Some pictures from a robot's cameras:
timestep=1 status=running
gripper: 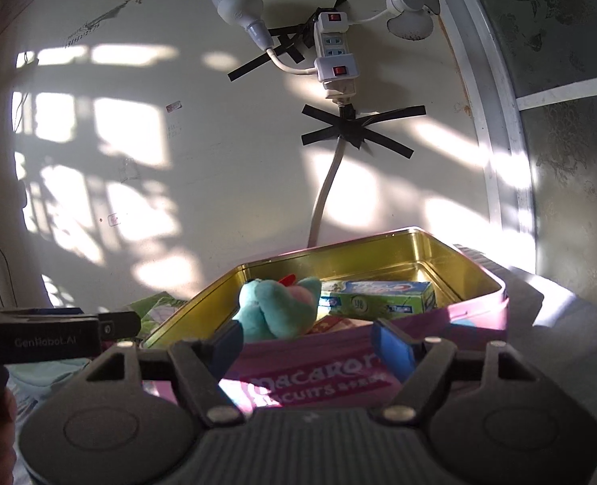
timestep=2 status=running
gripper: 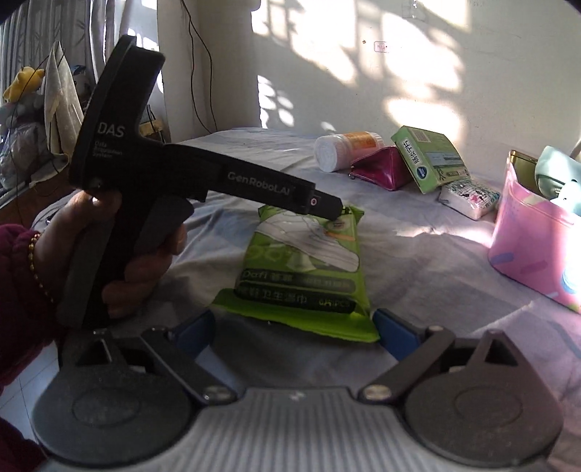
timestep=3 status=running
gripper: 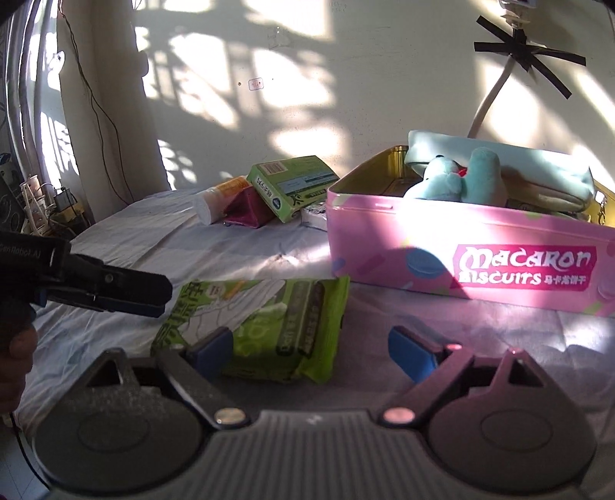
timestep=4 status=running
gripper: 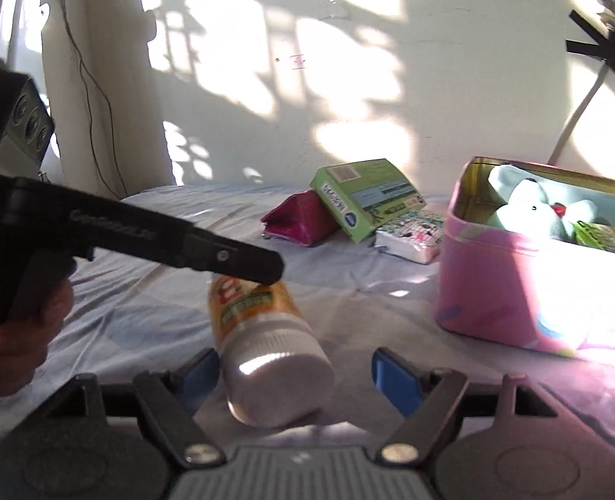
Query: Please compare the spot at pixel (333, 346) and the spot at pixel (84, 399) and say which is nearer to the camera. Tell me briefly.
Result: The spot at pixel (84, 399) is nearer the lens.
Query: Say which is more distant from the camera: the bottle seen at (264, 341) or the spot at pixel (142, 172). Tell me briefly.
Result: The spot at pixel (142, 172) is farther.
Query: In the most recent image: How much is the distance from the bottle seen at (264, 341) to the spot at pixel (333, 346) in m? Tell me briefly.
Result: Straight line: 0.081 m.
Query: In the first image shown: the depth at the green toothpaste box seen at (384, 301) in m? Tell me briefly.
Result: Close to 0.309 m.
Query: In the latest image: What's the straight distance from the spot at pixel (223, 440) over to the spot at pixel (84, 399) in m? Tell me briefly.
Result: 0.092 m
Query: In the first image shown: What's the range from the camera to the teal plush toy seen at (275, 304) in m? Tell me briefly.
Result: Estimated at 0.247 m.
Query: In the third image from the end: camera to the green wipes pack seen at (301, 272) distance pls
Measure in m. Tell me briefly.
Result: Depth: 0.138 m.
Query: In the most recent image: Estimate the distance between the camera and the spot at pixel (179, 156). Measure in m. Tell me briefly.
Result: About 0.662 m.
